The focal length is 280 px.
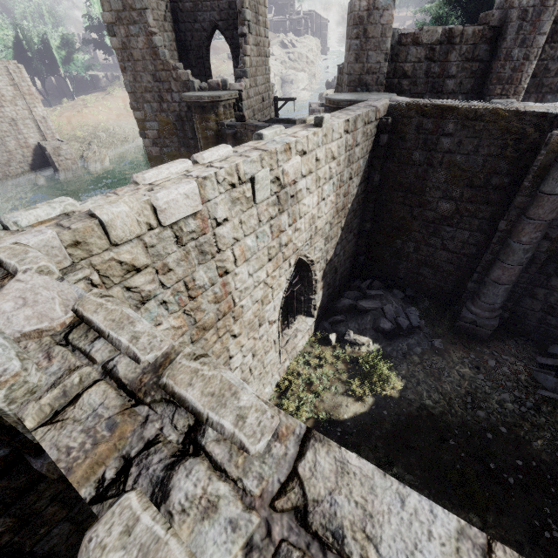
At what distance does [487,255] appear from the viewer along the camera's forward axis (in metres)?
8.26

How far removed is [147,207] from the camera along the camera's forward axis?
10.3 ft

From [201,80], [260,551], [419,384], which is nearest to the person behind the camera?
[260,551]

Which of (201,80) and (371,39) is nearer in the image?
(371,39)

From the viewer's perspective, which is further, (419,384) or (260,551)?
(419,384)

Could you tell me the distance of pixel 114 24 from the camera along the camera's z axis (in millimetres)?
12320

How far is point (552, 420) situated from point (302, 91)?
72.1 m

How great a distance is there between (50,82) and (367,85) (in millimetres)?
68014

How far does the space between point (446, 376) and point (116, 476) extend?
9.54m

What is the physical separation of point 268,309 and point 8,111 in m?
38.7

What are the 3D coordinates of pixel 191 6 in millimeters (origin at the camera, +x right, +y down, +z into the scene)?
(-4937, -15350, 15719)

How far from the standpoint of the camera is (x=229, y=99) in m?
12.7

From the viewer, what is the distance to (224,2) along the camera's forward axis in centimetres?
1533

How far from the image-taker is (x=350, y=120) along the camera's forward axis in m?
6.50

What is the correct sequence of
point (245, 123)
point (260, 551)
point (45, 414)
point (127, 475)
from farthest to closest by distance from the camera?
1. point (245, 123)
2. point (45, 414)
3. point (127, 475)
4. point (260, 551)

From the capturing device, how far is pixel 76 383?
50.7 inches

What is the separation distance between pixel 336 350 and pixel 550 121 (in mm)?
7886

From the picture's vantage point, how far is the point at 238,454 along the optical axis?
102cm

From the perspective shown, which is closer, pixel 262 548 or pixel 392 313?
pixel 262 548

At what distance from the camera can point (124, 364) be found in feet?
4.49

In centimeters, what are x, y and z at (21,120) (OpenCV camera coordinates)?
(-2669, -1640, 2891)

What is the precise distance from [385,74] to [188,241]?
10503mm

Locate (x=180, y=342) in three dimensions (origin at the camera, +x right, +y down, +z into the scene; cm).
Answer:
(-146, 94, 415)
